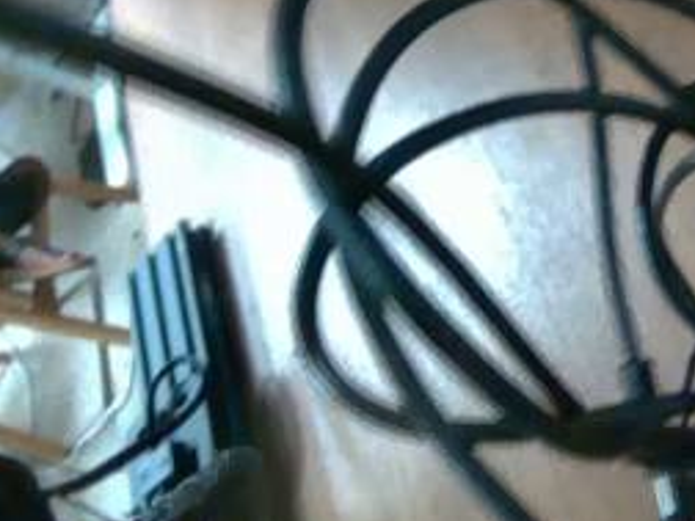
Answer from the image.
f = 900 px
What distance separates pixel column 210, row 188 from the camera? 0.561 m.
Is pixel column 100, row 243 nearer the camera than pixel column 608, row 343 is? No.
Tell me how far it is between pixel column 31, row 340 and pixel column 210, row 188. 2.004 m.
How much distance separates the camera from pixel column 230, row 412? 0.479 m.
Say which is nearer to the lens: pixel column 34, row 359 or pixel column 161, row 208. Pixel column 161, row 208.
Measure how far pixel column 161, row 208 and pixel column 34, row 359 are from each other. 1.941 m.
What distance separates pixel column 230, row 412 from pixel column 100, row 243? 1.795 m.
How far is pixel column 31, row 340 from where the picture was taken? 2.430 m.
